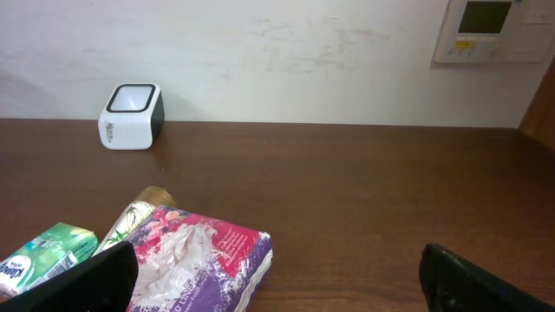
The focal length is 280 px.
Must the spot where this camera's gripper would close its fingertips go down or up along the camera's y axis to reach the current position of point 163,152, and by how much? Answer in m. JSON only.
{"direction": "up", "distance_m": 0.038}

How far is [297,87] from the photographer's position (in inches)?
23.56

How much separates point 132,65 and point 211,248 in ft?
1.594

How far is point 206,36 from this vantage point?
54.7cm

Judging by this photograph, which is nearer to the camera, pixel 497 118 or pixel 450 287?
pixel 450 287

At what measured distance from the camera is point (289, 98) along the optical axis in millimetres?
609

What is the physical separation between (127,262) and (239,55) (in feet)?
1.741

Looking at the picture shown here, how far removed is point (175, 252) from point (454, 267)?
21.4 cm

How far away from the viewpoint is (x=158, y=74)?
58.1 centimetres

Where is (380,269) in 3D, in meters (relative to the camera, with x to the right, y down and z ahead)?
(0.111, 0.122, 0.296)

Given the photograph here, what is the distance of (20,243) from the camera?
0.315 m

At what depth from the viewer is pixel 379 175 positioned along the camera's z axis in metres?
0.457

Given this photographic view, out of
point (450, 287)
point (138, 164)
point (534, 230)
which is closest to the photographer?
point (450, 287)

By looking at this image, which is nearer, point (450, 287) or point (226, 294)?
point (450, 287)

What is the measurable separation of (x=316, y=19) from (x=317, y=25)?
0.011 m

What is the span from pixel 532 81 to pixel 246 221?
680 mm

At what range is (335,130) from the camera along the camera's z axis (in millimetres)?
609

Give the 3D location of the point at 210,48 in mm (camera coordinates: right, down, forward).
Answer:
(-128, -212, 557)

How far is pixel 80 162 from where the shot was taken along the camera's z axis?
47.0cm

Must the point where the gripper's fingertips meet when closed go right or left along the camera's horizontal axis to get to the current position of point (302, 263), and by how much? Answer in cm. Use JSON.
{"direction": "right", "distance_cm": 2.9}

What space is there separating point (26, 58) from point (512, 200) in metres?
0.903

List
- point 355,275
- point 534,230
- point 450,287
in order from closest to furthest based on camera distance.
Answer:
point 450,287 → point 355,275 → point 534,230

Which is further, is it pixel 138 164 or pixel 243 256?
pixel 138 164

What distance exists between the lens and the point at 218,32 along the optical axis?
543 mm

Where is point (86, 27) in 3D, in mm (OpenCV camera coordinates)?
(-362, -245, 535)

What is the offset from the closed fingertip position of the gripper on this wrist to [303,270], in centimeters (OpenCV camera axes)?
(3.0, 8.7, 19.9)

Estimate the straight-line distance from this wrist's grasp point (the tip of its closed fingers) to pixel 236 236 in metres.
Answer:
0.172
